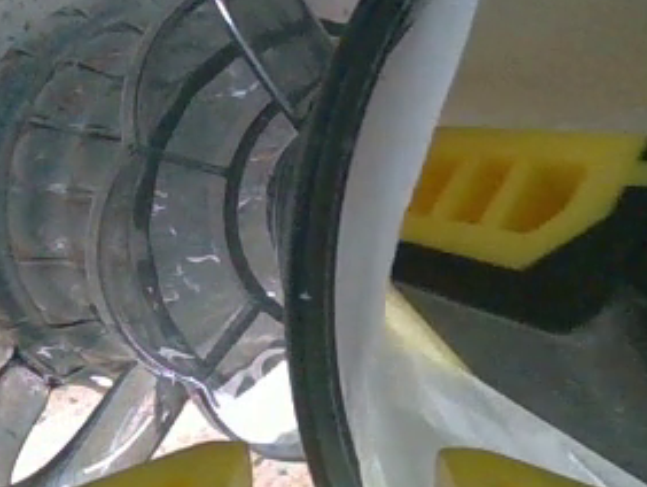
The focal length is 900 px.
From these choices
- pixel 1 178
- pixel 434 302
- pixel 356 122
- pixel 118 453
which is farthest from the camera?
pixel 1 178

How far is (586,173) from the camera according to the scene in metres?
0.103

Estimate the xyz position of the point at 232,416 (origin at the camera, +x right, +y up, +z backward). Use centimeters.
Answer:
(-1.7, -3.2, -16.8)

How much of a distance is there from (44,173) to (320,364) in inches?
4.93

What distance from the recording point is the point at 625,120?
134 mm

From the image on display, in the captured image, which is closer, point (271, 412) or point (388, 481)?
point (388, 481)

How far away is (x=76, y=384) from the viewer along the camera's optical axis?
233mm

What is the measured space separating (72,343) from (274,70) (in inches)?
3.97

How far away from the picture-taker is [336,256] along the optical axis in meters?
0.084

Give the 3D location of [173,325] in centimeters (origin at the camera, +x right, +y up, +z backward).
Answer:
(-2.7, -1.4, -16.2)

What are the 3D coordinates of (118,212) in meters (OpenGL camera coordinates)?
(-0.037, 0.006, -0.161)

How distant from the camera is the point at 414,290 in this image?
113mm

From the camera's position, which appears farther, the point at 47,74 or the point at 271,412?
the point at 47,74

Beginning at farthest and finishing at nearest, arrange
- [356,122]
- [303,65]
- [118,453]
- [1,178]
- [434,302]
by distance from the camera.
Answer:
[1,178] → [118,453] → [303,65] → [434,302] → [356,122]

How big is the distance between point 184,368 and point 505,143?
0.077 meters

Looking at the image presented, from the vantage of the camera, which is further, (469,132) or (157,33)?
(157,33)

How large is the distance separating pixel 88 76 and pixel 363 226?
12.9 centimetres

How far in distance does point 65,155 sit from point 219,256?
0.050 meters

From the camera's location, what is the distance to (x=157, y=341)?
0.162 m

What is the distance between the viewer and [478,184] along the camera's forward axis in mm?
118

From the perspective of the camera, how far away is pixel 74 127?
189mm

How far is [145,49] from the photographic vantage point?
15.4cm

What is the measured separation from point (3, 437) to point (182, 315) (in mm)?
84
